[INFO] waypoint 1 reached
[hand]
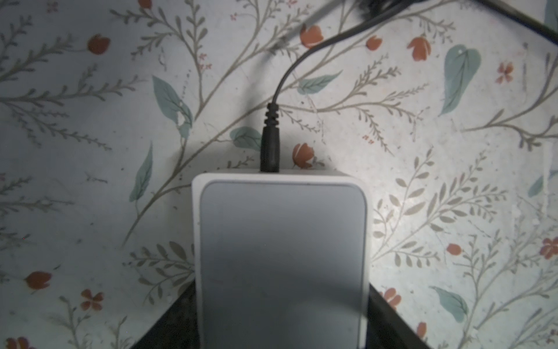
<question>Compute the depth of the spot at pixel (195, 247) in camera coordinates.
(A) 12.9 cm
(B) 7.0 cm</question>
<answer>B</answer>
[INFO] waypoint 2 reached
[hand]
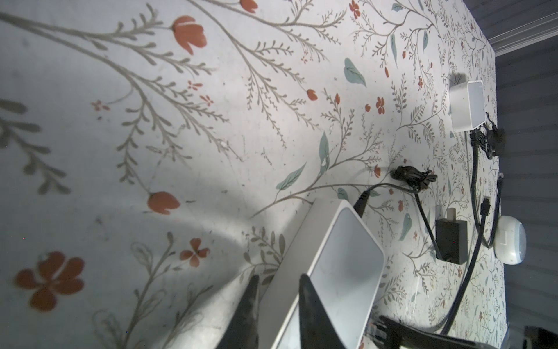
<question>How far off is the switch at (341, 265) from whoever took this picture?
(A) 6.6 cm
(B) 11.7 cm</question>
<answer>B</answer>
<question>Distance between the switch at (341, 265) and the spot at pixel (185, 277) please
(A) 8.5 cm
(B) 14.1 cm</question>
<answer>A</answer>
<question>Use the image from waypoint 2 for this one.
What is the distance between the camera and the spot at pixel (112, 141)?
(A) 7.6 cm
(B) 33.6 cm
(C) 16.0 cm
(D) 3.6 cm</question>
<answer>A</answer>
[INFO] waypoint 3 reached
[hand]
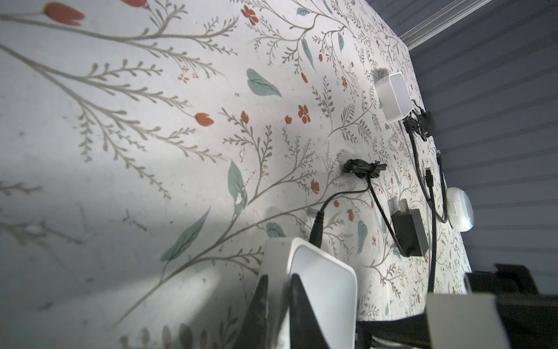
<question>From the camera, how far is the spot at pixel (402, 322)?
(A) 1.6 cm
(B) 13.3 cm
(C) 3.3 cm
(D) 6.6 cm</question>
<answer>B</answer>
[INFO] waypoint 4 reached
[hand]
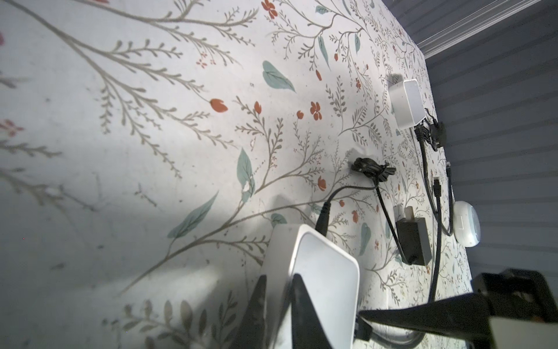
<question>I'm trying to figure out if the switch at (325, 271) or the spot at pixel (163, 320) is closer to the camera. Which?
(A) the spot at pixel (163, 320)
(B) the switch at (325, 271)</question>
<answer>A</answer>
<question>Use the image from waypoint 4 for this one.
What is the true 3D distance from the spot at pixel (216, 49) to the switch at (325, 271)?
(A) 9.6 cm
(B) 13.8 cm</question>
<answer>B</answer>
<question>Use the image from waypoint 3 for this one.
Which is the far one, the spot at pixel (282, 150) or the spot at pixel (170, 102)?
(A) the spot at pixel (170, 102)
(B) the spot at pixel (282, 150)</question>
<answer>B</answer>
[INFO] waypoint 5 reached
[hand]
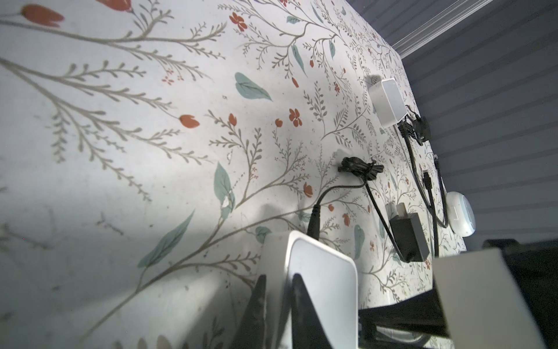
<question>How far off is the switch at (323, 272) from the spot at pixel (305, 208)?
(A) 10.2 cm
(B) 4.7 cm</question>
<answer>B</answer>
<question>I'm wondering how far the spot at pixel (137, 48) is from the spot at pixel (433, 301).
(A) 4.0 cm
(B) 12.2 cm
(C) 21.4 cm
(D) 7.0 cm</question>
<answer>C</answer>
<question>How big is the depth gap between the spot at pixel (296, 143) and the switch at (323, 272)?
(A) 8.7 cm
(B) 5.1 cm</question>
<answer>B</answer>
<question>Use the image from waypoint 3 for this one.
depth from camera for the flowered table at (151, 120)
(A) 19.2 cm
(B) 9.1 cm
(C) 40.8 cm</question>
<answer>B</answer>
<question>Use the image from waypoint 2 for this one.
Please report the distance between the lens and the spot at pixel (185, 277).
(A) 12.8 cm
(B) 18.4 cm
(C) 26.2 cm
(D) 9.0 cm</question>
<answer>D</answer>
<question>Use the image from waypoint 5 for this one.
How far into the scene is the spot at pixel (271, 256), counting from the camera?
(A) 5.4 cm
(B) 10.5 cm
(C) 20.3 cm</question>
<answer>B</answer>
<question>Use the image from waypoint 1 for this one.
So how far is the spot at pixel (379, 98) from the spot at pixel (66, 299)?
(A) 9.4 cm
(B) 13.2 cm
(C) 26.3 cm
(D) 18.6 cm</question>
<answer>D</answer>
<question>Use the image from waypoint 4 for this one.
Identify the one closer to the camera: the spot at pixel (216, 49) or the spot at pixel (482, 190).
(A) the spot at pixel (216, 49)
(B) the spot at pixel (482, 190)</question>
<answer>A</answer>
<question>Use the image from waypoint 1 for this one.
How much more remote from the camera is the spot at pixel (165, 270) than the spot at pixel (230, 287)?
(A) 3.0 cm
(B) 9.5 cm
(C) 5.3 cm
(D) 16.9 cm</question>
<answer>A</answer>
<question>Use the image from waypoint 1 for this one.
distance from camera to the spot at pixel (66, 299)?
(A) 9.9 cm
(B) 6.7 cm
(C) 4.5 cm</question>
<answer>A</answer>
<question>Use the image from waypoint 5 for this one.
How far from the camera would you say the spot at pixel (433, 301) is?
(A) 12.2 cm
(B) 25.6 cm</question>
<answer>A</answer>
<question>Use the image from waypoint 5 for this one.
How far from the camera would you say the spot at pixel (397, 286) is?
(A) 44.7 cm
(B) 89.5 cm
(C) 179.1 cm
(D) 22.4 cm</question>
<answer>D</answer>
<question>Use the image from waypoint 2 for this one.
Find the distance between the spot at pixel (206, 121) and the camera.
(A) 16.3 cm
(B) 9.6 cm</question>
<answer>B</answer>
